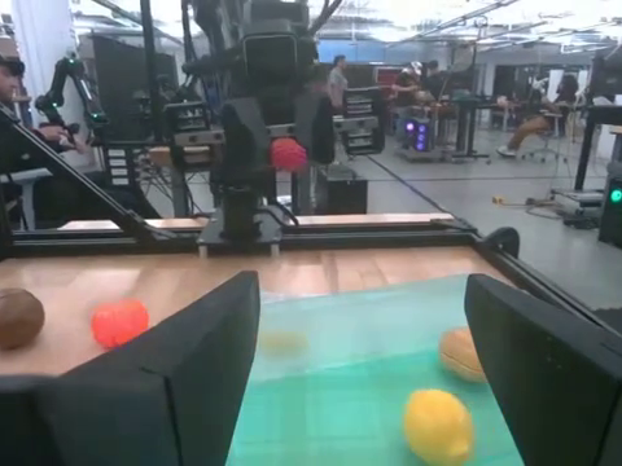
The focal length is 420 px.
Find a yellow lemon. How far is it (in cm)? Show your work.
Location: (437, 416)
Opposite edges: (404, 427), (472, 427)
Size in the image = 472 - 404 = 68 px
Physical size ≈ 4.2 cm
Depth = focal length × physical size / size in the image = 420 × 4.2 / 68 = 25.9 cm
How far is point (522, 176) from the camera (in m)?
4.38
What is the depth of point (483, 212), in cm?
360.9
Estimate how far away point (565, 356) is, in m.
0.07
